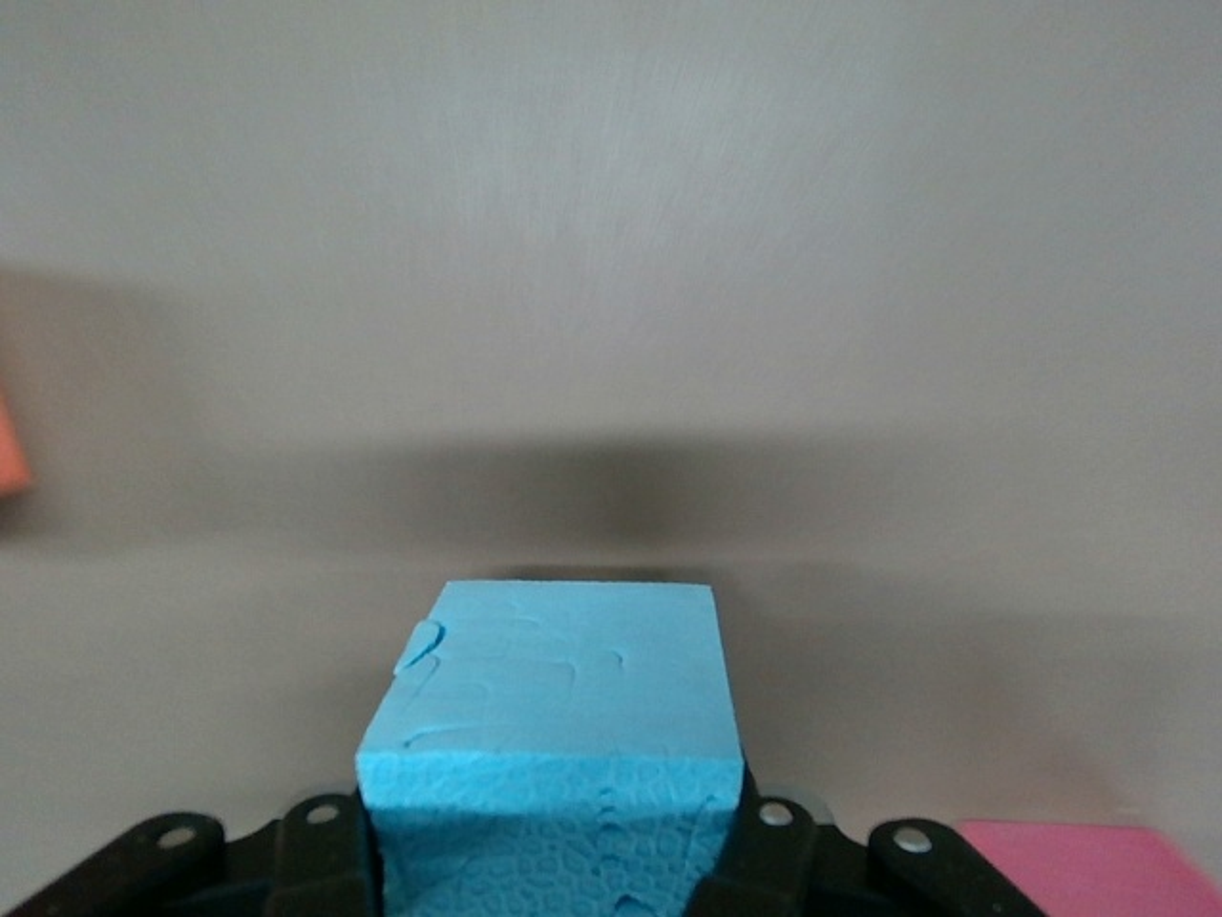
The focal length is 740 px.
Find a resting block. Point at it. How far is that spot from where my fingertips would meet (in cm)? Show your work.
Where the fingertips would meet: at (570, 746), depth ≈ 16.4 cm
Resting block: at (548, 759), depth ≈ 11.0 cm
Forward = object depth - fingertip depth = 11.0 - 16.4 = -5.4 cm
Right of the fingertips ≈ 0.0 cm
Down from the fingertips ≈ -1.9 cm
Distance = sqrt(forward^2 + right^2 + down^2) = sqrt((-5.4)^2 + 0.0^2 + (-1.9)^2) = 5.7 cm
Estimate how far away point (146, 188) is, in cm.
18.6
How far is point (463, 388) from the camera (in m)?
0.20
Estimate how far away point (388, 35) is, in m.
0.18
